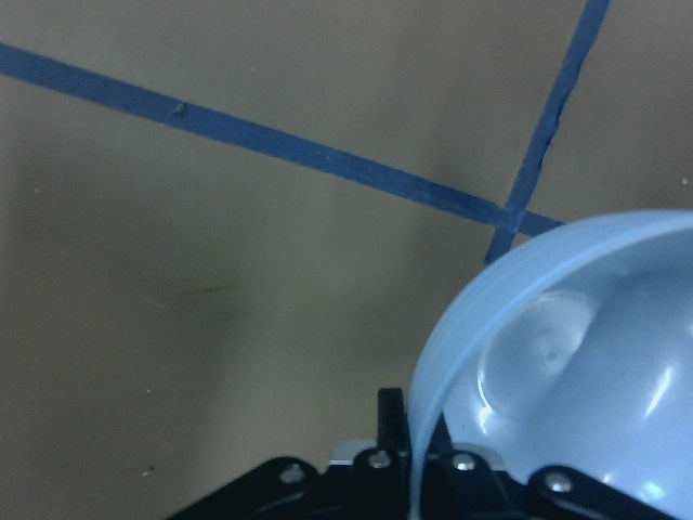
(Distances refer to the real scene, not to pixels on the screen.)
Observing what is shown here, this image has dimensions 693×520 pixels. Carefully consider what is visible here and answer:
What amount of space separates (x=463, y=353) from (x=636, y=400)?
0.086m

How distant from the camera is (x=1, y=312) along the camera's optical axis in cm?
18.8

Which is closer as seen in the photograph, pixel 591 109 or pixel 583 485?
pixel 583 485

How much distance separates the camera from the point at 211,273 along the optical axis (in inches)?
7.78

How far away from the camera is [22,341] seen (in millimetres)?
192

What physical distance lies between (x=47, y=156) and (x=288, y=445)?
150 millimetres

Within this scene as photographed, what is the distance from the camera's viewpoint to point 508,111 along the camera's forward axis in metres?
0.201

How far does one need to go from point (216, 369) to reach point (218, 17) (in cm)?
13.4

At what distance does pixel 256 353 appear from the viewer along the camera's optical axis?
0.687ft

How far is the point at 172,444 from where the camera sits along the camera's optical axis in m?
0.214

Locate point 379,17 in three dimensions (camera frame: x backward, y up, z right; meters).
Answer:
(-0.184, 0.089, 0.011)

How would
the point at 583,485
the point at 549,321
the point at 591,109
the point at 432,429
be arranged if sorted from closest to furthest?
the point at 583,485, the point at 432,429, the point at 549,321, the point at 591,109

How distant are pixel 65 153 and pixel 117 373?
0.285 ft

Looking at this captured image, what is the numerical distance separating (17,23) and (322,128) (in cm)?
10.6

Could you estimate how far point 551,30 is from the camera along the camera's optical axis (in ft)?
0.642

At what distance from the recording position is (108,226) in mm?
186

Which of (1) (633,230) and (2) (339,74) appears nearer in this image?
(1) (633,230)

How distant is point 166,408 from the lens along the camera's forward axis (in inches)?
8.23

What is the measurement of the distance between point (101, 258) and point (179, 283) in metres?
0.029

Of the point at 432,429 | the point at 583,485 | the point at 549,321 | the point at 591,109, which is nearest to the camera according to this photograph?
the point at 583,485

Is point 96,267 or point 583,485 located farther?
point 96,267

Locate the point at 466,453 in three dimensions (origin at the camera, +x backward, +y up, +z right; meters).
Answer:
(-0.117, -0.045, 0.027)

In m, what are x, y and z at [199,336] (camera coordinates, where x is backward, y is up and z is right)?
(-0.203, -0.030, -0.060)
